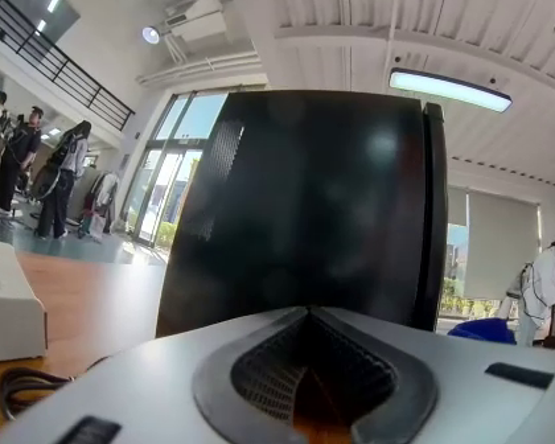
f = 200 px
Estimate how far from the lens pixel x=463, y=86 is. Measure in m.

about 1.070 metres

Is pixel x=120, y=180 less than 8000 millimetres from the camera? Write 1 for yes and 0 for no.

1

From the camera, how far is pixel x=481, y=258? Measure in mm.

about 2432 millimetres

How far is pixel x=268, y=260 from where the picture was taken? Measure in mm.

about 256 millimetres

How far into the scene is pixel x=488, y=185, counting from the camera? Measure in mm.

about 2410 millimetres

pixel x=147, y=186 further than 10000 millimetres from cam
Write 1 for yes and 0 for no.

0

